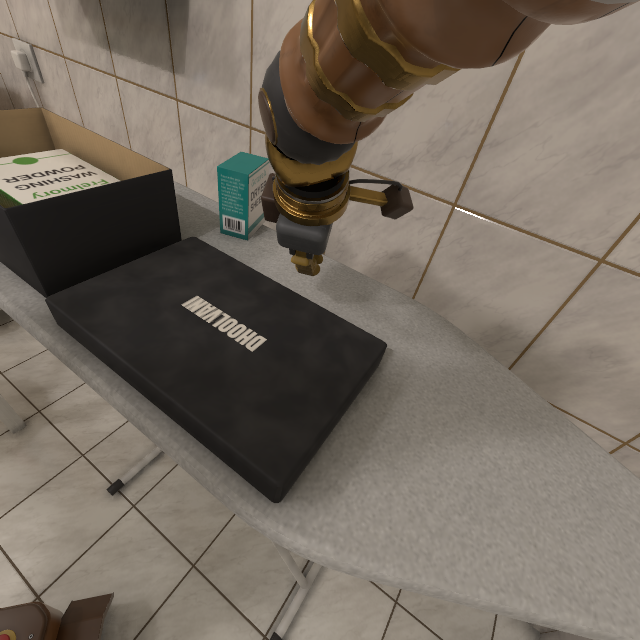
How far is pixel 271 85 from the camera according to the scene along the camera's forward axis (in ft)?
0.662

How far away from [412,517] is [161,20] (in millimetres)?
868

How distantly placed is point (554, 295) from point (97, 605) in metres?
1.136

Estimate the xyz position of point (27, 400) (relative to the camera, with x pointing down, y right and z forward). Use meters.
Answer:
(0.289, -1.051, 1.203)

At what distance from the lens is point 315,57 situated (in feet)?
0.442

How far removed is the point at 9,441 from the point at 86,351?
1.126 metres

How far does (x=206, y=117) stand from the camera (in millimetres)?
668

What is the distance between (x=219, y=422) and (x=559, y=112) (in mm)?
495

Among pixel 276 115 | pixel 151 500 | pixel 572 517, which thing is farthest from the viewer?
pixel 151 500

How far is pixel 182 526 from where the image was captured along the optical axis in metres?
0.997

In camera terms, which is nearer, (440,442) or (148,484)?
(440,442)

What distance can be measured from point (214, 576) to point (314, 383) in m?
0.925

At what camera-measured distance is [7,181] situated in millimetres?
448

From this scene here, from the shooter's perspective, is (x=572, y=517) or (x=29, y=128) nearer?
(x=572, y=517)

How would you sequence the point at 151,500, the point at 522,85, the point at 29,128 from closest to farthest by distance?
the point at 522,85, the point at 29,128, the point at 151,500

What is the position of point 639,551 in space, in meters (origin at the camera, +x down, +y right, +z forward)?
(0.202, 0.279, 0.292)

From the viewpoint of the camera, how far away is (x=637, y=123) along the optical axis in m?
0.355

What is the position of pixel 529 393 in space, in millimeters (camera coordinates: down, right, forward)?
(90, 256, 409)

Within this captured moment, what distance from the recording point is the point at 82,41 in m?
0.752

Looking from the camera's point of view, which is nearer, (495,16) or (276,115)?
(495,16)

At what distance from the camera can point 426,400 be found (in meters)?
0.377

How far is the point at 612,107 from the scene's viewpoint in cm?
35.9

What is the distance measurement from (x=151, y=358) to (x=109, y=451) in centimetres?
104.8
